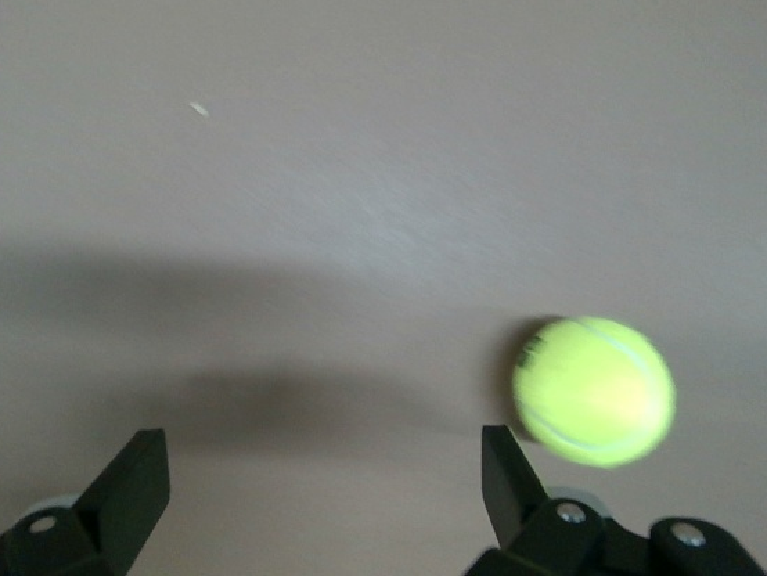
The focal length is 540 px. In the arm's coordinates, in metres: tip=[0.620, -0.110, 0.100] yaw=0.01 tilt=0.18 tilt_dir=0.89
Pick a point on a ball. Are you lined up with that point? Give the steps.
Ball: at (594, 389)
Spot straight below the gripper: (312, 372)
Gap right in the image ~ 0.117 m
Gap up in the image ~ -0.001 m
Image right, in the arm's axes = (cos(yaw), sin(yaw)) = (cos(0.01), sin(0.01)) = (1.000, 0.010)
Image up, in the arm's axes = (-sin(yaw), cos(yaw)) = (-0.010, 1.000)
Move = gap right * image right + gap up * image up = 0.117 * (1.000, 0.010) + (-0.001) * (-0.010, 1.000) = (0.117, 0.000) m
Goal = tip + move = (0.620, -0.110) + (0.117, 0.000) = (0.737, -0.110) m
Distance to move = sqrt(0.117**2 + 0.000**2) = 0.117 m
Lined up (within 0.02 m)? 0.117 >= 0.02, so no
